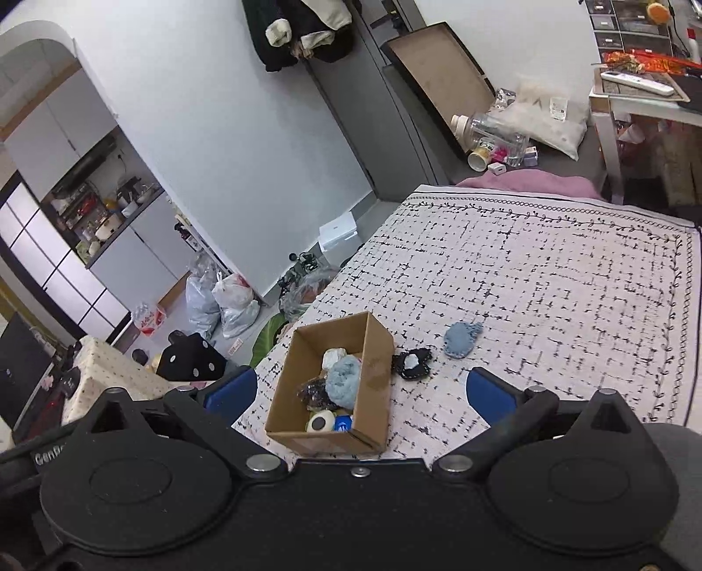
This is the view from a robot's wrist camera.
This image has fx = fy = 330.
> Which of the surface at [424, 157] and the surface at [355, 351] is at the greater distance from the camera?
the surface at [424, 157]
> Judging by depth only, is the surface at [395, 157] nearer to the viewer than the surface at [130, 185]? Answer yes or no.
yes
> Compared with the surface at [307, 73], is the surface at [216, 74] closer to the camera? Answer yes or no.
yes
